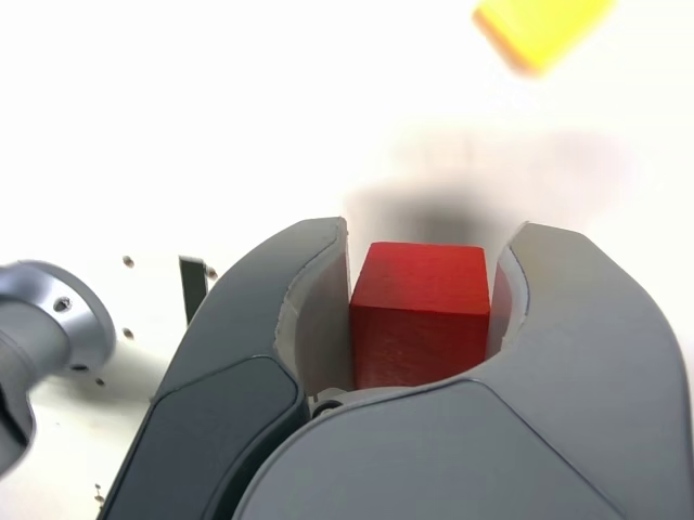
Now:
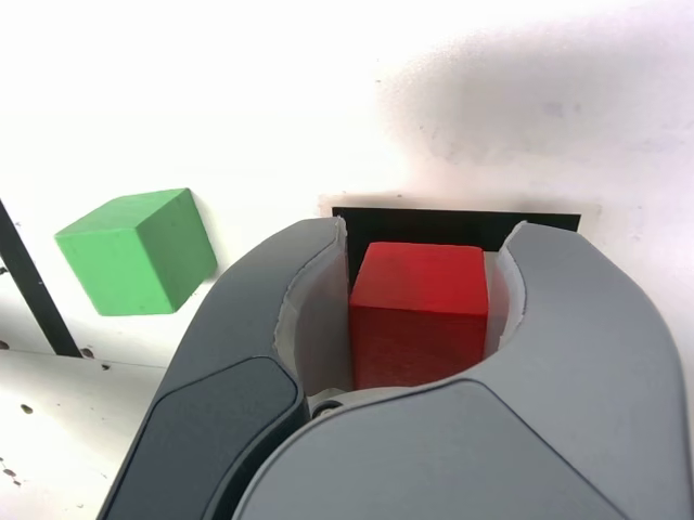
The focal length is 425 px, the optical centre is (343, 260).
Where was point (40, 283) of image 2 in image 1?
hidden
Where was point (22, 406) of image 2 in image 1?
hidden
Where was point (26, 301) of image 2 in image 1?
hidden
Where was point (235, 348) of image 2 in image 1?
on the gripper
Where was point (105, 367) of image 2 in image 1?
hidden
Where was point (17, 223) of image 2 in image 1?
hidden
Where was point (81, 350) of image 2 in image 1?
hidden
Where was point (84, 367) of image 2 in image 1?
hidden
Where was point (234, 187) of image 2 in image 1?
hidden
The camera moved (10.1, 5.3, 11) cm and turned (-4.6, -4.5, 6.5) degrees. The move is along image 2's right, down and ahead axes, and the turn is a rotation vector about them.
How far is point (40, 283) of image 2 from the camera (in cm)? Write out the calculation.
In image 1: hidden, so can't triangulate
Depth ≈ 23.7 cm
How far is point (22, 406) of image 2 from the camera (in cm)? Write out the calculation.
In image 1: hidden, so can't triangulate
Depth ≈ 31.1 cm
